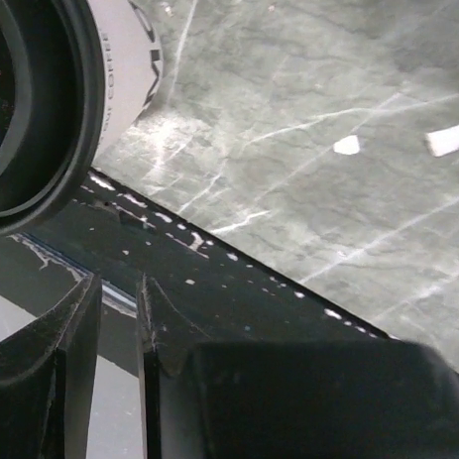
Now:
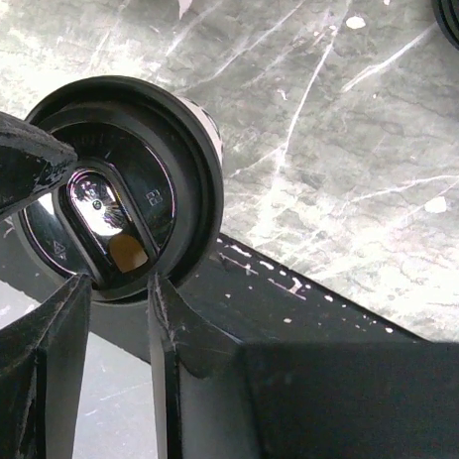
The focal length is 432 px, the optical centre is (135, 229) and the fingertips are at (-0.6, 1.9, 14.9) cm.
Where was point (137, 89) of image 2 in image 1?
out of view
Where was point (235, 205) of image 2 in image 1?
[125, 147]
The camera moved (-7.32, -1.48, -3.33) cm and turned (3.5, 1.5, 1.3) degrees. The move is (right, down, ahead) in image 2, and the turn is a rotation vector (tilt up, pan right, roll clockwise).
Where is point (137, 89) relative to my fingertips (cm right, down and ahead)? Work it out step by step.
Same point in image 1: out of view, so can't triangulate
Estimated depth ≈ 14.4 cm
Right of the camera = (x - centre x) · depth / focal length = (137 - 135) · 14.4 / 432 = 0.1 cm
Down from the camera = (y - centre y) · depth / focal length = (89 - 229) · 14.4 / 432 = -4.7 cm
From the fingertips = (right, down, depth) - fingertips = (0.1, -4.7, 14.4) - (-0.6, 1.9, 14.9) = (0.7, -6.6, -0.5) cm
Between the fingers? no
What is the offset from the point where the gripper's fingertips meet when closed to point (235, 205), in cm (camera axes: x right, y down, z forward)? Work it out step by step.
Same point in image 1: (125, 147)
Lens distortion: small
Corrected for the turn = (125, 147) rotated by (-3.5, -1.5, -1.3) degrees = (112, 174)
Parallax in x = 112 - 235 = -123 px
Pixels from centre = 112 - 135 = -23 px
Depth = (focal length · move right - pixels from centre · move ahead) / parallax = (432 · (-7.32) - (-23) · (-3.33)) / (-123) = (-3162.24 - 76.59) / (-123) = -3238.83 / (-123) = 26.3 cm
Right of the camera = (x - centre x) · depth / focal length = (235 - 135) · 26.3 / 432 = 6.1 cm
Down from the camera = (y - centre y) · depth / focal length = (205 - 229) · 26.3 / 432 = -1.5 cm
From the fingertips = (right, down, depth) - fingertips = (6.1, -1.5, 26.3) - (-0.6, 1.9, 14.9) = (6.7, -3.4, 11.4) cm
Between the fingers? no
